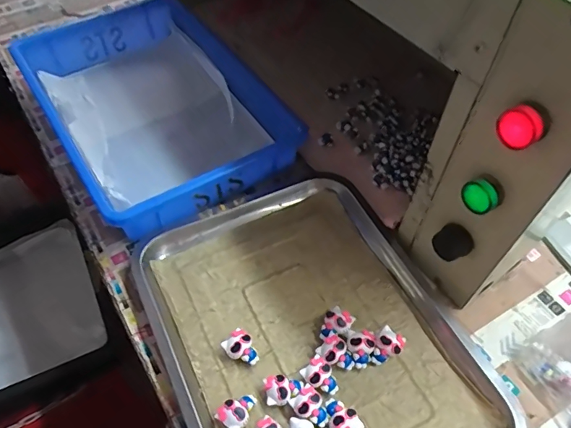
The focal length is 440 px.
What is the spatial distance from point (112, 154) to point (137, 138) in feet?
0.134

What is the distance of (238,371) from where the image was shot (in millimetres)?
399

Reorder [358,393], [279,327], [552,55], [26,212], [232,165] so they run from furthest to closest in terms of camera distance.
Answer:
[26,212] → [232,165] → [279,327] → [358,393] → [552,55]

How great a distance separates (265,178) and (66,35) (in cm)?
39.6

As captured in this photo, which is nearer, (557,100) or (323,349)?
(557,100)

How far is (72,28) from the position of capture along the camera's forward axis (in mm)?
681

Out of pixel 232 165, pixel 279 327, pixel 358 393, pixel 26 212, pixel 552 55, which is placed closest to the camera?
pixel 552 55

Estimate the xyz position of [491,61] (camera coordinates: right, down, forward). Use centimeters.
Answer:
(13.5, -9.9, 30.9)

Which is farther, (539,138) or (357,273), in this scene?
(357,273)

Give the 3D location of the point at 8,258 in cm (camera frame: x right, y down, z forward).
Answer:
(-48.0, 7.9, 75.8)

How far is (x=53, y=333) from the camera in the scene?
668 millimetres

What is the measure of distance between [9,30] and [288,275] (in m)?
0.738

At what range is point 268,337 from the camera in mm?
421

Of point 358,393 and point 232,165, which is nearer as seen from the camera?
point 358,393

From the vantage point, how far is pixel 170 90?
0.652 meters

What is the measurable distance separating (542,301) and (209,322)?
340mm

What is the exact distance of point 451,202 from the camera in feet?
1.294

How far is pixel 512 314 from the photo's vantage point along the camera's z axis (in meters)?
0.443

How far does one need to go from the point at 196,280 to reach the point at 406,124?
0.330m

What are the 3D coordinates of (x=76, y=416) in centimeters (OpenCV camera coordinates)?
(-41.0, 39.6, 82.4)

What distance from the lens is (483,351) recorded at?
0.416 metres

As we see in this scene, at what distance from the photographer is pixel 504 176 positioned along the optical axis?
33.7 cm

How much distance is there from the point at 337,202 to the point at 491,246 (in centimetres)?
18.6
